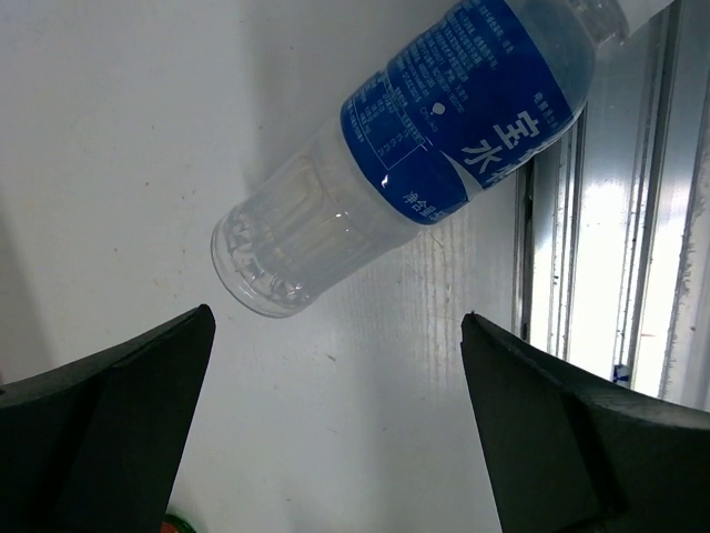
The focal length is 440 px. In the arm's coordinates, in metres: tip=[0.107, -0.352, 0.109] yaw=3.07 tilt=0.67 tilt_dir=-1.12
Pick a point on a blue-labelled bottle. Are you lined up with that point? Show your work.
Blue-labelled bottle: at (492, 83)
Spot straight below the gripper: (409, 252)
Error right in the image ≈ 0.042 m
Error up in the image ≈ 0.077 m
Image right, in the arm's axes = (cos(yaw), sin(yaw)) = (cos(3.07), sin(3.07)) = (-0.997, 0.072)
Image up, in the arm's axes = (-sin(yaw), cos(yaw)) = (-0.072, -0.997)
Move = error right * image right + error up * image up = 0.042 * (-0.997, 0.072) + 0.077 * (-0.072, -0.997) = (-0.047, -0.074) m
Goal = tip + move = (0.107, -0.352) + (-0.047, -0.074) = (0.060, -0.426) m
Length of the move = sqrt((-0.047)^2 + (-0.074)^2) = 0.088 m
Lined up (within 0.02 m)? 0.088 >= 0.02, so no
